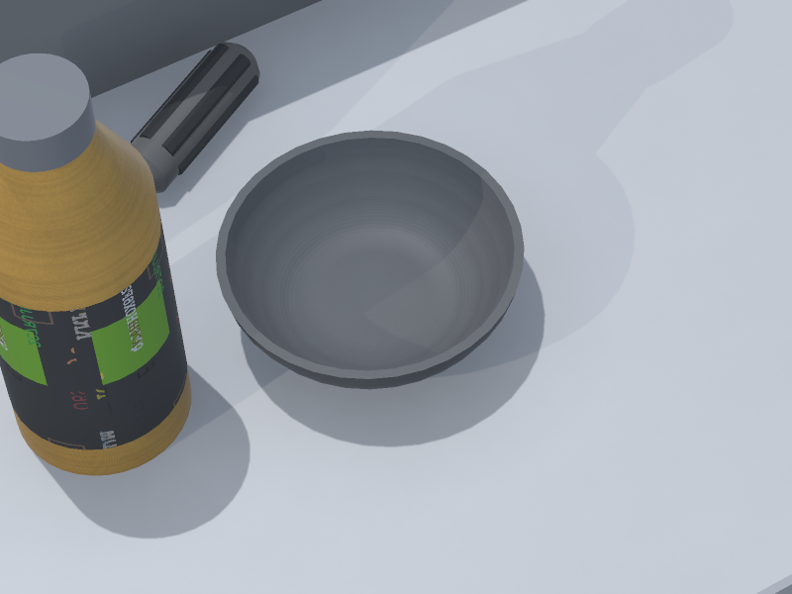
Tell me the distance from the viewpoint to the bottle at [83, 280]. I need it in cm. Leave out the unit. 67.0
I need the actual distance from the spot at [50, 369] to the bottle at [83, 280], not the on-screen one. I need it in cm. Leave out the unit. 4.4
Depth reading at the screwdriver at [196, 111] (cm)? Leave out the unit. 80.8
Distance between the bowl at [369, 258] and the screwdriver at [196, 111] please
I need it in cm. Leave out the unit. 7.7
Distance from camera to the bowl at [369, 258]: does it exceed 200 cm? Nope.
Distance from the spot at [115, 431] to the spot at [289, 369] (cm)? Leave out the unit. 6.6
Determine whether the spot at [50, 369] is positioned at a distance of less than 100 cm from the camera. Yep.
